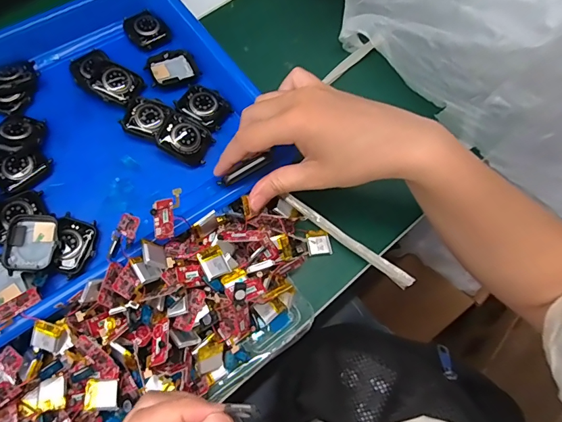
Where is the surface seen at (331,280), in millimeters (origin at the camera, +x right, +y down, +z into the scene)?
(36, 56, 336)

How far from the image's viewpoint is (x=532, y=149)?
0.39 m

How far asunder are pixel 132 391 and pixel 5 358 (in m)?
0.09

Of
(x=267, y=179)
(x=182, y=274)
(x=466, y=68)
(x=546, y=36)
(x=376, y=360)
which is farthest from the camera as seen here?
(x=376, y=360)

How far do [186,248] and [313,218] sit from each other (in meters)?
0.11

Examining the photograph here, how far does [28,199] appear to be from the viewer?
0.914ft

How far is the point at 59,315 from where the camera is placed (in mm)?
252

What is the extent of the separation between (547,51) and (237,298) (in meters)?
0.29

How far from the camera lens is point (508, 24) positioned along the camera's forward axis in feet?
1.12

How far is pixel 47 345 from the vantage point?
0.790 ft

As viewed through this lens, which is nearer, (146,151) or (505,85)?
(146,151)

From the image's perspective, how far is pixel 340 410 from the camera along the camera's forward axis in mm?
406

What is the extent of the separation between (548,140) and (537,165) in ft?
0.08

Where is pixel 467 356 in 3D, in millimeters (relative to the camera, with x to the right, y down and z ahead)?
(332, 270, 823)

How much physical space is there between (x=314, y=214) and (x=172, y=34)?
0.22 metres

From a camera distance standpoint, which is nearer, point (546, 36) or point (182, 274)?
point (182, 274)

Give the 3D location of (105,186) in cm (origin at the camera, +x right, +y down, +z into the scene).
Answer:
(-14.5, -2.0, 30.5)

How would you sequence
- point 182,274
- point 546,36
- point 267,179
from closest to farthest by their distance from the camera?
point 182,274 → point 267,179 → point 546,36

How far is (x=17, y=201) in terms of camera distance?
275 millimetres

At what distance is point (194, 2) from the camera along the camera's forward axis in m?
0.42

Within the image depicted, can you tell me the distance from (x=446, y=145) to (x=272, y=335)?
17.7 centimetres

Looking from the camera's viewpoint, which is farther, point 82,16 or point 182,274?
point 82,16

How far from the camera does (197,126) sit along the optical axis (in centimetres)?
32.9
